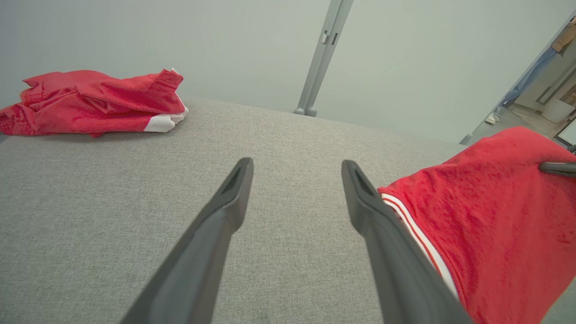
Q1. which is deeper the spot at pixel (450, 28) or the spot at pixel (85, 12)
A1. The spot at pixel (450, 28).

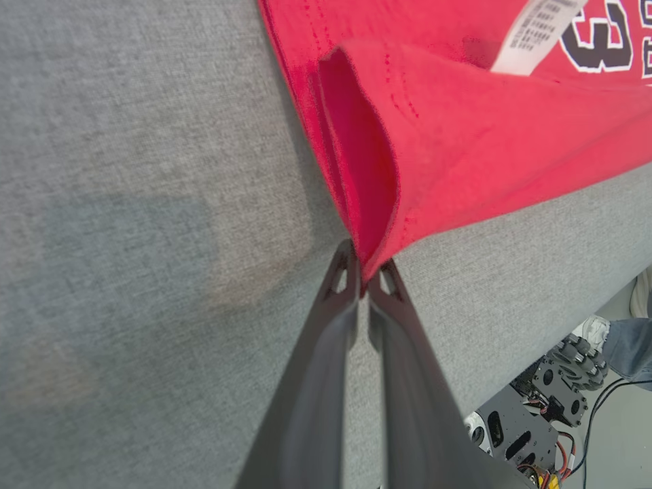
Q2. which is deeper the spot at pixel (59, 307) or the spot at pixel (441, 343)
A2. The spot at pixel (441, 343).

